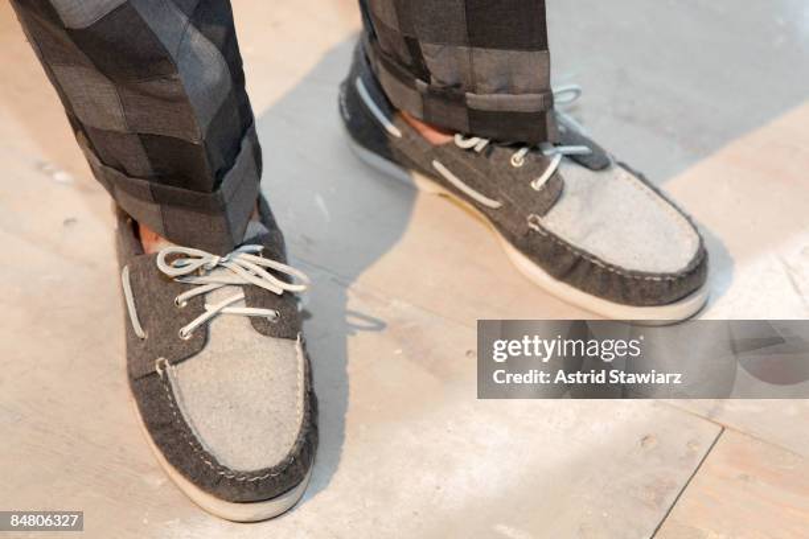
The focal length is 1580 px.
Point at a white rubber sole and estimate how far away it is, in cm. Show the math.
Location: (533, 268)
Opposite edges: (348, 139), (686, 319)
Size in the image = √((686 - 348)² + (319 - 139)²) = 383 px
Actual size ≈ 26.8 cm
Depth = focal length × actual size / size in the image = 1580 × 26.8 / 383 = 110.6 cm
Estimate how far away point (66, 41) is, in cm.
92.9
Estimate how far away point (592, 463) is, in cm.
101.3
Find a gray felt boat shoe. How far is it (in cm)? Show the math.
Location: (549, 208)
Opposite edges: (340, 97), (705, 289)
Size in the image = √((705 - 340)² + (289 - 97)²) = 412 px
Actual size ≈ 29.0 cm
Depth = focal length × actual size / size in the image = 1580 × 29.0 / 412 = 111.2 cm
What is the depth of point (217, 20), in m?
0.976
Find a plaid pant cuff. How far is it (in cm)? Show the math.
Location: (464, 105)
Opposite edges: (374, 74), (554, 131)
Size in the image = √((554 - 374)² + (131 - 74)²) = 189 px
Actual size ≈ 13.2 cm
Depth = focal length × actual size / size in the image = 1580 × 13.2 / 189 = 110.3 cm
